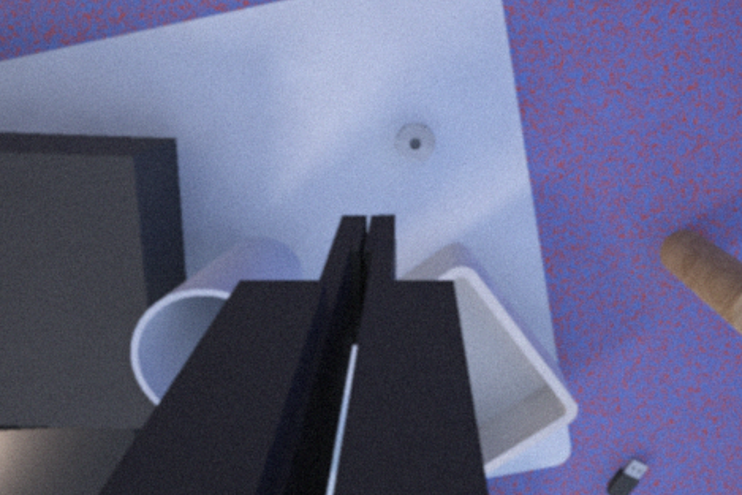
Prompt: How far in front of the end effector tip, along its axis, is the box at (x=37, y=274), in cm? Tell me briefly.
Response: Around 13.9 cm forward.

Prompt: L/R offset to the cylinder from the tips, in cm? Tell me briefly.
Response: Approximately 16.7 cm to the right.

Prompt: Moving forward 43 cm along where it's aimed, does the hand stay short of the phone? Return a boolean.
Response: False

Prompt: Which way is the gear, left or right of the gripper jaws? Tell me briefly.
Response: That's right.

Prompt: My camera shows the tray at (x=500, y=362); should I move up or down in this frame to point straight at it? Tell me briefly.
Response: Needs to go down.

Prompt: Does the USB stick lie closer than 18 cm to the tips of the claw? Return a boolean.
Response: False

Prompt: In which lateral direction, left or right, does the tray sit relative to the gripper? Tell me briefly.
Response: It's right for the tray.

